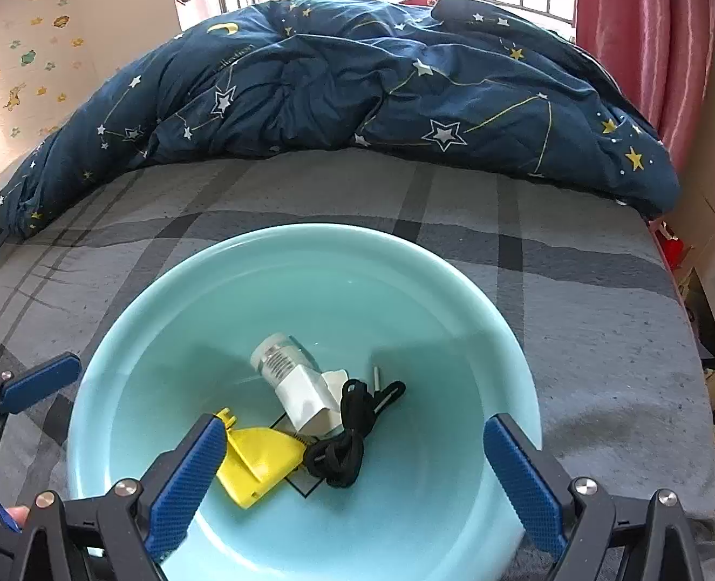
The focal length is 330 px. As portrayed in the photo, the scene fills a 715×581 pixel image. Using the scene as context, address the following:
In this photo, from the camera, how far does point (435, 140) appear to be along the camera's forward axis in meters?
0.395

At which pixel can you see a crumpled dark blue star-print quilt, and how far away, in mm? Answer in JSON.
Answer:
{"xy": [363, 84], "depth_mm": 385}

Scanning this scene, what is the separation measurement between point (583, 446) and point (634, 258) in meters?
0.250

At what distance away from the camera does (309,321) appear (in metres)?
0.254

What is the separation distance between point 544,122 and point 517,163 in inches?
2.85

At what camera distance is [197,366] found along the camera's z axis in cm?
23.7

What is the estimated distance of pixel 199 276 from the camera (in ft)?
0.741

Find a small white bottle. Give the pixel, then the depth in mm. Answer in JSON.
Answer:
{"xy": [277, 358], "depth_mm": 232}

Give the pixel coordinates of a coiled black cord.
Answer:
(344, 443)

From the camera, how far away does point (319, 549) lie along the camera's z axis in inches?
6.51

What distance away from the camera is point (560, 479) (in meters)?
0.066

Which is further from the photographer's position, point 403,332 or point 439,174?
point 439,174

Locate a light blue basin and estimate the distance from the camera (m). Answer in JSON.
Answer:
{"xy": [158, 305], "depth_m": 0.211}

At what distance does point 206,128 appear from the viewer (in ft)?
1.499

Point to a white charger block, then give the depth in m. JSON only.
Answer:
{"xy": [310, 397], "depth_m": 0.208}

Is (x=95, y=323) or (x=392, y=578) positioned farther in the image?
(x=95, y=323)

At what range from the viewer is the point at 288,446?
0.204 meters

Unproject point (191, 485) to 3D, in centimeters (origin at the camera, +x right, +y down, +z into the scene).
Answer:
(-4.9, 5.6, 7.6)

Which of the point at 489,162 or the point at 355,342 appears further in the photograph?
the point at 489,162

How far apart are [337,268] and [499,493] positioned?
17.3 cm

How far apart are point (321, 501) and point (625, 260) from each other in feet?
1.302

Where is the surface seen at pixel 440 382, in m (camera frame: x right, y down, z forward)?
(0.052, 0.057, 0.198)
